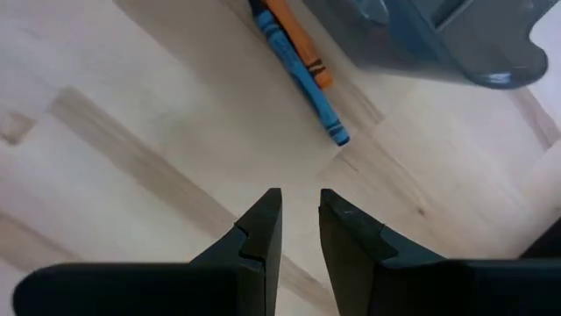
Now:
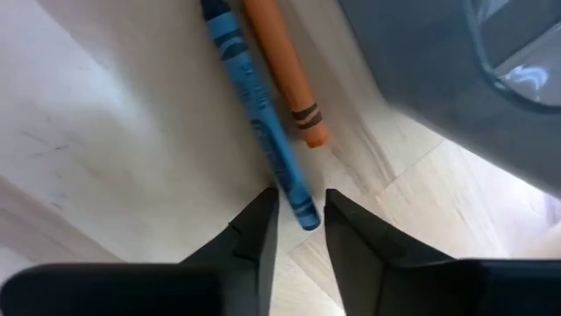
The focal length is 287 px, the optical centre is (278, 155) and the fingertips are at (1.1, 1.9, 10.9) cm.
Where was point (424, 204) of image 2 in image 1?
[413, 136]
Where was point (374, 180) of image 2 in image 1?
[367, 120]
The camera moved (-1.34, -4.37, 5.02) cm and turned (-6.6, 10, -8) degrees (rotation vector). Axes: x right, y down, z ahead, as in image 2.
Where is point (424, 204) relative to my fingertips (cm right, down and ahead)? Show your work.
Same point in image 1: (413, 136)
Lens distortion: small
Corrected for the turn = (413, 136) rotated by (6.6, -10, 8) degrees = (361, 119)
Shift in y = 119 - 204 = -85 px
Pixels from centre = 119 - 155 = -36 px
Depth = (focal length * move down - pixels from centre * move ahead) / shift = (287 * (-4.37) - (-36) * 5.02) / (-85) = (-1254.19 - (-180.72)) / (-85) = -1073.47 / (-85) = 12.6 cm
Right of the camera = (x - centre x) * depth / focal length = (424 - 278) * 12.6 / 287 = 6.4 cm
Down from the camera = (y - centre y) * depth / focal length = (204 - 155) * 12.6 / 287 = 2.2 cm
From the fingertips = (right, down, depth) - fingertips = (6.4, 2.2, 12.6) - (1.1, 1.9, 10.9) = (5.3, 0.3, 1.7) cm
Between the fingers? no
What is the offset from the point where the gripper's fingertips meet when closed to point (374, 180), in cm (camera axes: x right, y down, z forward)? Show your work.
Same point in image 1: (367, 120)
Lens distortion: small
Corrected for the turn = (367, 120) rotated by (6.6, -10, 8) degrees = (322, 97)
Shift in y = 97 - 180 = -83 px
Pixels from centre = 97 - 155 = -58 px
Depth = (focal length * move down - pixels from centre * move ahead) / shift = (287 * (-4.37) - (-58) * 5.02) / (-83) = (-1254.19 - (-291.16)) / (-83) = -963.03 / (-83) = 11.6 cm
Right of the camera = (x - centre x) * depth / focal length = (374 - 278) * 11.6 / 287 = 3.9 cm
Down from the camera = (y - centre y) * depth / focal length = (180 - 155) * 11.6 / 287 = 1.0 cm
From the fingertips = (right, down, depth) - fingertips = (3.9, 1.0, 11.6) - (1.1, 1.9, 10.9) = (2.8, -0.9, 0.7) cm
Between the fingers? maybe
